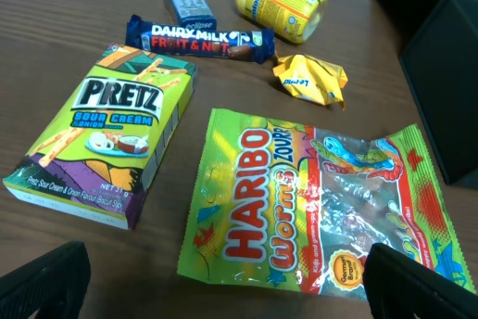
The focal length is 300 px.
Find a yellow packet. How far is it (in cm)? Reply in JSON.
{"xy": [313, 79], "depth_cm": 27.7}
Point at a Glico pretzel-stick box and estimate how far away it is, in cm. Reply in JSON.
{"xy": [83, 174], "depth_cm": 18.5}
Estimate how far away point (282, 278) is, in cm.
18.5
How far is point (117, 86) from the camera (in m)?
0.231
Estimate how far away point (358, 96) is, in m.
0.310
